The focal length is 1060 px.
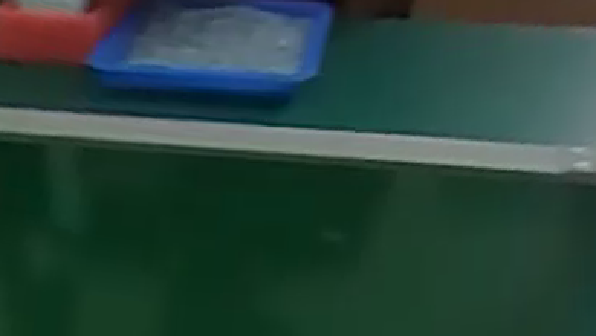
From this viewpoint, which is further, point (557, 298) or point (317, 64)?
point (557, 298)

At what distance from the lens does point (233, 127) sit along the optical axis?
0.771 meters

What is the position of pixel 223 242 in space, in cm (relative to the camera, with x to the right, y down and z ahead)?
(-7.7, 7.7, 109.2)

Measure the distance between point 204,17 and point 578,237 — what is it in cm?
41.6

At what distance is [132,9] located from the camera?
0.929 metres

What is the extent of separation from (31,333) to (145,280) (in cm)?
17.1

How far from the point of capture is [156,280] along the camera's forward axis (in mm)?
1152

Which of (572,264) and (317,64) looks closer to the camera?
(317,64)

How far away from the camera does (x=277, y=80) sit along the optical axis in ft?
2.611

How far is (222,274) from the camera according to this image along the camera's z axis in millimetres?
1137

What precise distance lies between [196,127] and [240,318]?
466 mm

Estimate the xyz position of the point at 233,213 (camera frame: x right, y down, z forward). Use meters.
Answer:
(-0.064, 0.045, 1.047)

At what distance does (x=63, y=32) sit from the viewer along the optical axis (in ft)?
2.773

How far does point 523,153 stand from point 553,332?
1.564ft

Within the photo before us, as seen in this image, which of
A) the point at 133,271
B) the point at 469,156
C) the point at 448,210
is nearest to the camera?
the point at 469,156

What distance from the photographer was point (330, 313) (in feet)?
3.847

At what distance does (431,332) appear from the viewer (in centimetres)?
118.0

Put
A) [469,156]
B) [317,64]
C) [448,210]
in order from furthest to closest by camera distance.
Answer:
[448,210] → [317,64] → [469,156]

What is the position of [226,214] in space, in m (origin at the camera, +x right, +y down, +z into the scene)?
(-0.071, 0.046, 1.050)

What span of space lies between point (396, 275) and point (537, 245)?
0.492 ft

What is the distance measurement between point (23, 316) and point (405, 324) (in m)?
0.435

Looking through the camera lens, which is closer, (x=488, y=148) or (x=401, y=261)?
(x=488, y=148)

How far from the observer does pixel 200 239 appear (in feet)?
3.583
